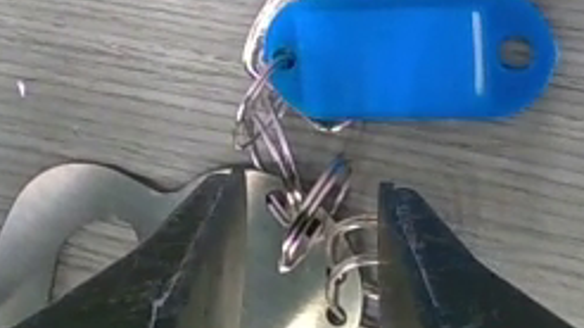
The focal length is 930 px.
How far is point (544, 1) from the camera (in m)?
0.147
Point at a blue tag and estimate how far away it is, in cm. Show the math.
Pixel: (419, 51)
Endpoints: (264, 58), (556, 49)
Apparent span = √((556 - 264)² + (58 - 49)²) = 292 px
True span ≈ 4.8 cm
Depth = focal length × true span / apparent span = 930 × 4.8 / 292 = 15.3 cm
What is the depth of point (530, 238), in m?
0.159
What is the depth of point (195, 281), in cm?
10.0
